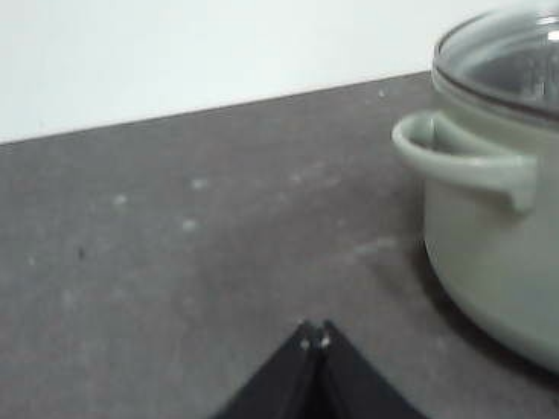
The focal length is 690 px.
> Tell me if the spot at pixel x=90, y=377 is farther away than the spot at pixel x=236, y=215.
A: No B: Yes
A
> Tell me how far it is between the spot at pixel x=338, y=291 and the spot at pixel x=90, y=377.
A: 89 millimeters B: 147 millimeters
B
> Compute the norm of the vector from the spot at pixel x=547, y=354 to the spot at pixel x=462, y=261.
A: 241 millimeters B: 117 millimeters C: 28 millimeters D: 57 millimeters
D
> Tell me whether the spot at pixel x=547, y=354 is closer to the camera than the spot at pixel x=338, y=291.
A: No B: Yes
B
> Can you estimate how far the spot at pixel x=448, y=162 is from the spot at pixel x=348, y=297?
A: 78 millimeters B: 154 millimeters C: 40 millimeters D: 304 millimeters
B
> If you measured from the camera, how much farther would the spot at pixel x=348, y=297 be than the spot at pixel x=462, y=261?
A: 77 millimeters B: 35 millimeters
A
